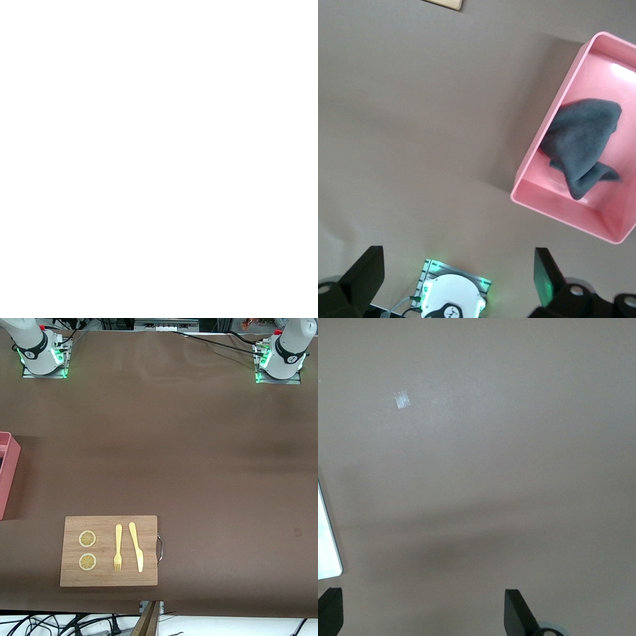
Q: sideways and vertical correction to aim the gripper at the small tape scrap located at (x=401, y=400)?
[a] right 2.7 inches, down 8.0 inches
[b] left 2.7 inches, down 8.0 inches
[c] right 2.7 inches, up 8.0 inches
[d] left 2.7 inches, up 8.0 inches
A: [d]
